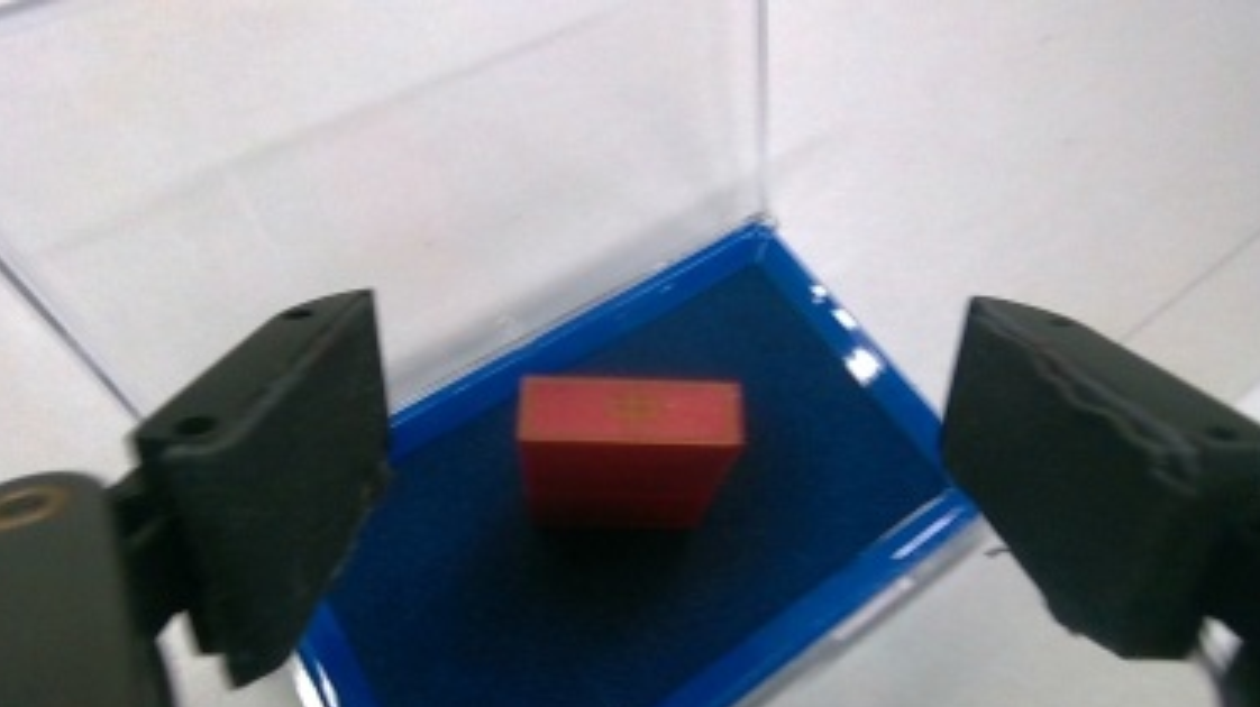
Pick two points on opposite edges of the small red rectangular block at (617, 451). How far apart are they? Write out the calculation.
Actual size ≈ 3.2 cm
Opposite edges: (520, 451), (739, 451)
Size in pixels = 739 − 520 = 219 px
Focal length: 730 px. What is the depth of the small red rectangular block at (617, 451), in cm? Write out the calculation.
Depth = focal length × actual size / size in pixels = 730 × 3.2 / 219 = 10.7 cm
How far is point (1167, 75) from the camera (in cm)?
23.2
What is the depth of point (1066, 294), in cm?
19.2
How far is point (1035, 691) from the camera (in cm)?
14.7
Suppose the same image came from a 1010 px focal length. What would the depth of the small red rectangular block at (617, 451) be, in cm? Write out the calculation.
Depth = focal length × actual size / size in pixels = 1010 × 3.2 / 219 = 14.8 cm
